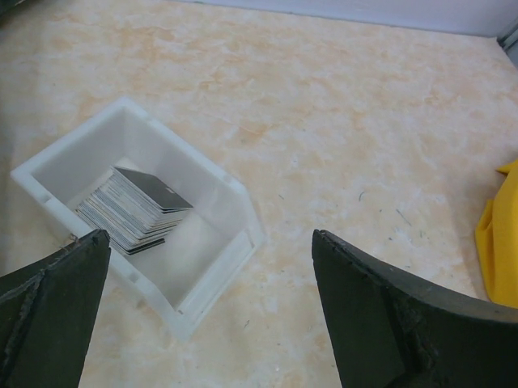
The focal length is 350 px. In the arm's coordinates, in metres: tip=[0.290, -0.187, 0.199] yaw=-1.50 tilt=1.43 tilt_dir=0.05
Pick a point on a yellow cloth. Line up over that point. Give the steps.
Yellow cloth: pixel (512, 225)
Going straight down, the gripper lands at: (176, 313)
Gap right in the picture ≈ 0.352 m
Gap up in the picture ≈ 0.107 m
Picture right, in the arm's axes = (cos(yaw), sin(yaw)) = (cos(-1.50), sin(-1.50)) = (0.071, -0.997)
Picture up, in the arm's axes = (-sin(yaw), cos(yaw)) = (0.997, 0.071)
Move = gap right * picture right + gap up * picture up = 0.352 * (0.071, -0.997) + 0.107 * (0.997, 0.071) = (0.132, -0.343) m
Target = tip + move = (0.290, -0.187) + (0.132, -0.343) = (0.422, -0.530) m
Length of the move = sqrt(0.132^2 + (-0.343)^2) = 0.368 m
Lined up to begin with (within 0.02 m)? 0.368 >= 0.02, so no
